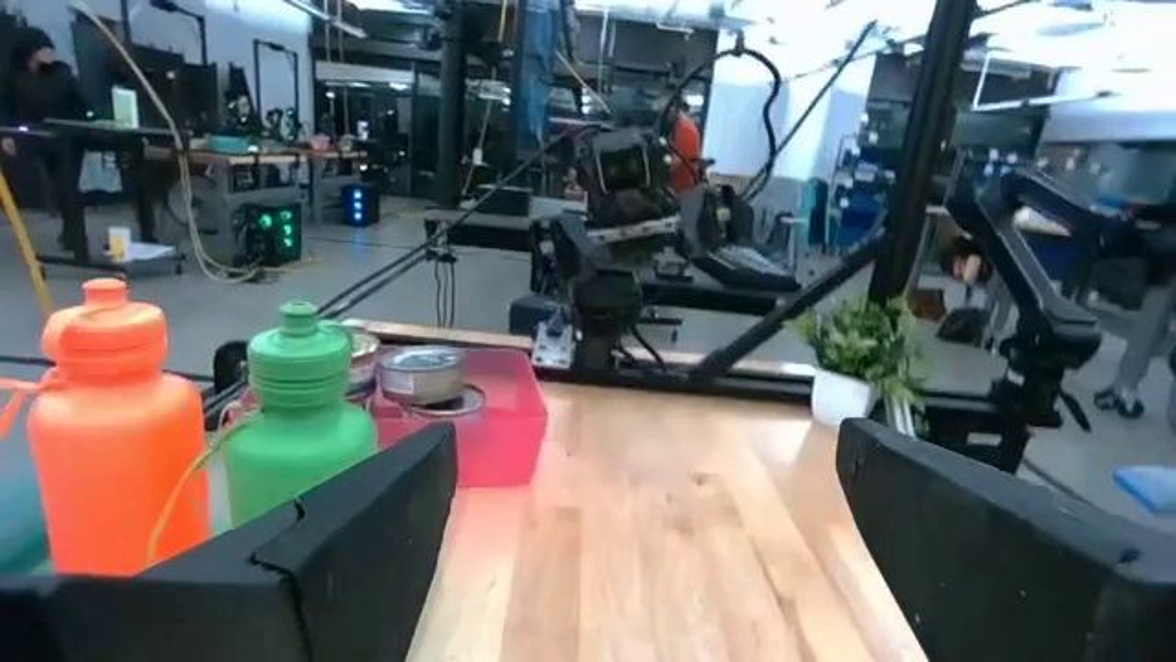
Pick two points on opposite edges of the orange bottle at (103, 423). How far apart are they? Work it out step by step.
True span: about 12.4 cm
Endpoints: (58, 311), (149, 538)
Span in the image = sqrt((149 - 58)^2 + (538 - 311)^2) = 245 px
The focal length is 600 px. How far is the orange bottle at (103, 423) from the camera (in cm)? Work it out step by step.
Distance = focal length * true span / span in the image = 600 * 12.4 / 245 = 30.4 cm
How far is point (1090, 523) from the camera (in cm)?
6.5
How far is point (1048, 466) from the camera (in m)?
2.493
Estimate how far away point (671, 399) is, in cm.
75.0
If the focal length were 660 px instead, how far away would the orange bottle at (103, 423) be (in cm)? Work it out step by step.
Distance = focal length * true span / span in the image = 660 * 12.4 / 245 = 33.4 cm
